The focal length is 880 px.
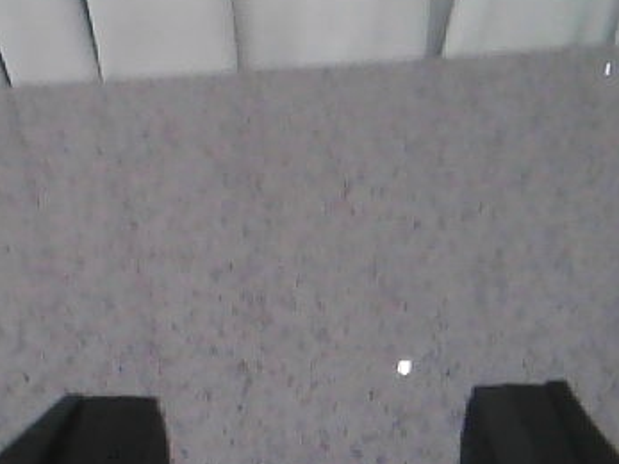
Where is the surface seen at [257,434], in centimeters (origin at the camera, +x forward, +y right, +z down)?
(40.8, -2.4, 9.4)

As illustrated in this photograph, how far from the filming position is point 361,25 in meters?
0.60

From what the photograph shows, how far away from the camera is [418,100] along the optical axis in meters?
0.58

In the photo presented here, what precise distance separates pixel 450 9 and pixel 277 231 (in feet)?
0.70

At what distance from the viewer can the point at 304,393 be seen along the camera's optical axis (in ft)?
1.39

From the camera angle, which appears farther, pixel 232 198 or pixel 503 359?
pixel 232 198

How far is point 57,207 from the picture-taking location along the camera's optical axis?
0.51 meters

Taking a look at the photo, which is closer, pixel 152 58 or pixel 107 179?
pixel 107 179

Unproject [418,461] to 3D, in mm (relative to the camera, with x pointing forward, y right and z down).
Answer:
(397, 49, 103)

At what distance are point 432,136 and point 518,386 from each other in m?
0.46

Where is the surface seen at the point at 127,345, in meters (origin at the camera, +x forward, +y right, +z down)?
(0.445, -0.091, 0.057)

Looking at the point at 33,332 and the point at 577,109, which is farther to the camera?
the point at 577,109

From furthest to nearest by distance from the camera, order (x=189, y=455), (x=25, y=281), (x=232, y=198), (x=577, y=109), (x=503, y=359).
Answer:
(x=577, y=109) → (x=232, y=198) → (x=25, y=281) → (x=503, y=359) → (x=189, y=455)

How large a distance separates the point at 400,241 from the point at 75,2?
0.840ft

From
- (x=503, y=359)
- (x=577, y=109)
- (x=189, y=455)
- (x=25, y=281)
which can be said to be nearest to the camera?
(x=189, y=455)

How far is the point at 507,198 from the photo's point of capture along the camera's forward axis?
51.6 cm

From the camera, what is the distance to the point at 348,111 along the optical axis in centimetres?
57.6

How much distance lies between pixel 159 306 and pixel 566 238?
22.7 centimetres

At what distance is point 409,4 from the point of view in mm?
592

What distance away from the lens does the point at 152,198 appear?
0.52 metres

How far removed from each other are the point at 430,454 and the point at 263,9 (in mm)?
330

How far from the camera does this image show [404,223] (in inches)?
19.81

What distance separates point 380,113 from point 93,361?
0.25m
